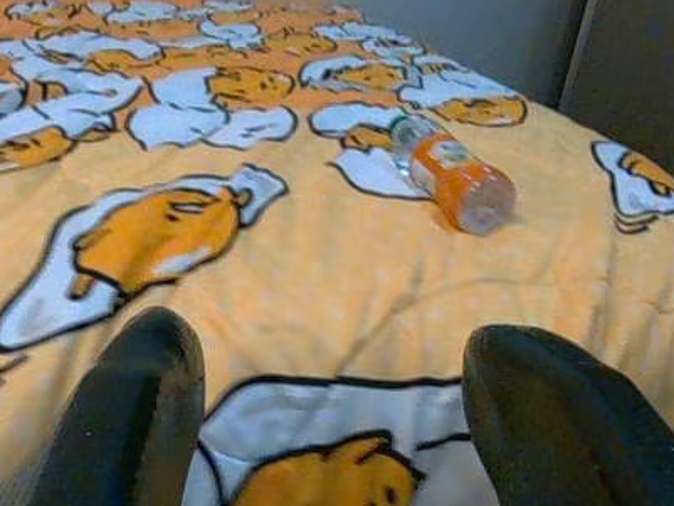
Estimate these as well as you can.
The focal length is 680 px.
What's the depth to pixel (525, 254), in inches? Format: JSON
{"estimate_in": 20.9}
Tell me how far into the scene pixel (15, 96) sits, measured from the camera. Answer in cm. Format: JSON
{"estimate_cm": 75.6}
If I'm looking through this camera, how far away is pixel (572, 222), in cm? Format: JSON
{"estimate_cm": 57.1}
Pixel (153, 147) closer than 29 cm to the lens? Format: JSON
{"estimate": false}
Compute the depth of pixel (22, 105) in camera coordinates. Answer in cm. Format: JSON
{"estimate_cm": 73.4}
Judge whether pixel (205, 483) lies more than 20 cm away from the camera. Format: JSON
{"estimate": true}
